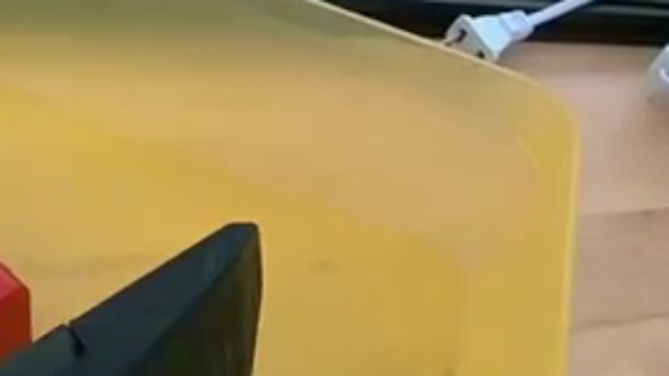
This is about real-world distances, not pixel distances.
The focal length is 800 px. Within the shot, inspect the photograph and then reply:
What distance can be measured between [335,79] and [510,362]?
0.10m

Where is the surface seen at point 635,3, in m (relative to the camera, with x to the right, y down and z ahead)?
(0.153, -0.094, 0.388)

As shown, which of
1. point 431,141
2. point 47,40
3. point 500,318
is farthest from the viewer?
point 47,40

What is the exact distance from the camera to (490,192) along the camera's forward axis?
0.24 metres

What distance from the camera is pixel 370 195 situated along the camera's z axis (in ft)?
0.86

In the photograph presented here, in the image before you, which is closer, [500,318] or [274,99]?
[500,318]

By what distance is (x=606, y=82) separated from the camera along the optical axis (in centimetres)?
36.4

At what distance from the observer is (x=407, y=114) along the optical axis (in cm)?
24.2

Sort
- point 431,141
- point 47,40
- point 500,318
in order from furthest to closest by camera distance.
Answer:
1. point 47,40
2. point 431,141
3. point 500,318

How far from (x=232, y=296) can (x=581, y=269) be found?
0.659 ft

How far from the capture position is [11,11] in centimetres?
26.2

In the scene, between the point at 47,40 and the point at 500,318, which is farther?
the point at 47,40

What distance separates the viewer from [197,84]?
260 millimetres

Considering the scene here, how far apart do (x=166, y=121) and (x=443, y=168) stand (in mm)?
94

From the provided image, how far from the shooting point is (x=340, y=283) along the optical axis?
0.24 meters

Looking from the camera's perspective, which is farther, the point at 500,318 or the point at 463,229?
the point at 463,229

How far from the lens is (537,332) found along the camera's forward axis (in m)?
0.18

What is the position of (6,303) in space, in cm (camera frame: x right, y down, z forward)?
(-7.1, 2.4, 18.1)

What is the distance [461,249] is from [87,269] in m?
0.11

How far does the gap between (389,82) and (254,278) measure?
0.14 meters

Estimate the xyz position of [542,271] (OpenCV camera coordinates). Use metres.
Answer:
(0.050, 0.020, 0.190)

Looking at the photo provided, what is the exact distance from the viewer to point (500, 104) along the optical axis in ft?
0.75

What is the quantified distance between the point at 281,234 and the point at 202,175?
34 millimetres
